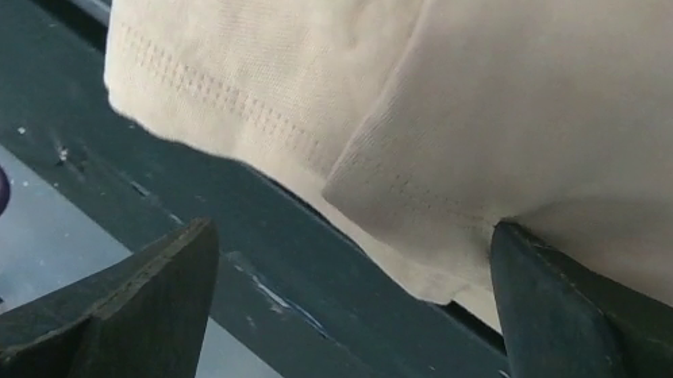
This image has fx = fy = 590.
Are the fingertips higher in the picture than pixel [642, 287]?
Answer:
Yes.
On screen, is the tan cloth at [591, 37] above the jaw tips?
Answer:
Yes.
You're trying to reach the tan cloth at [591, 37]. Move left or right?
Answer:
To bring the tool in line with the tan cloth at [591, 37], nudge it right.
